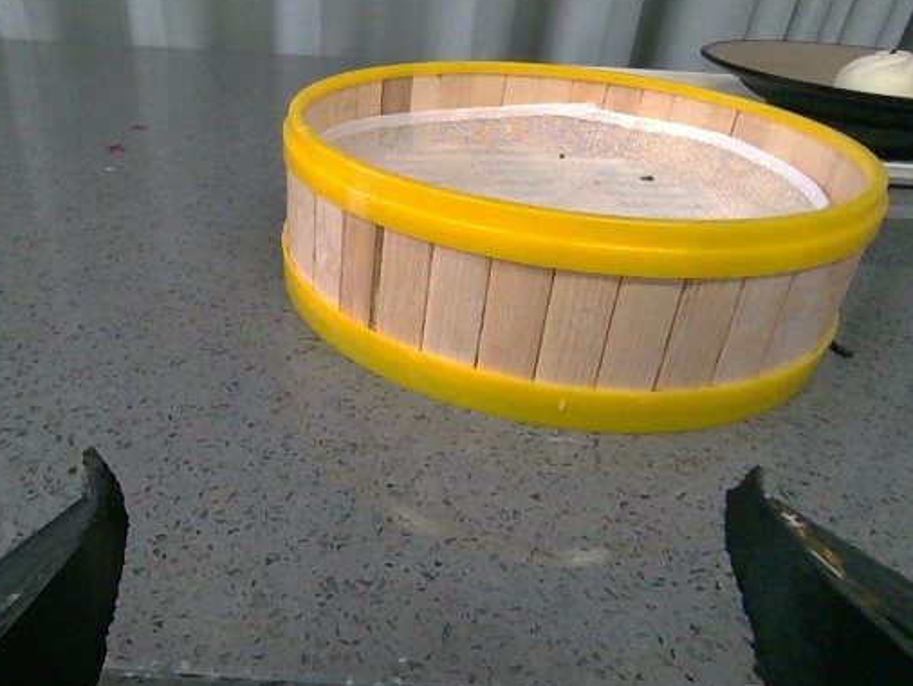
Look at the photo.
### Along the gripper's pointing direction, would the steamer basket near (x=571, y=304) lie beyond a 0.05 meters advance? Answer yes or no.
Yes.

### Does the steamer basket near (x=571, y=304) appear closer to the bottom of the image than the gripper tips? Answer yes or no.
No.

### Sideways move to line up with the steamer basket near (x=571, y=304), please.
From here, 2.1 inches right.

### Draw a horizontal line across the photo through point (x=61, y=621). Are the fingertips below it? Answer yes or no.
No.

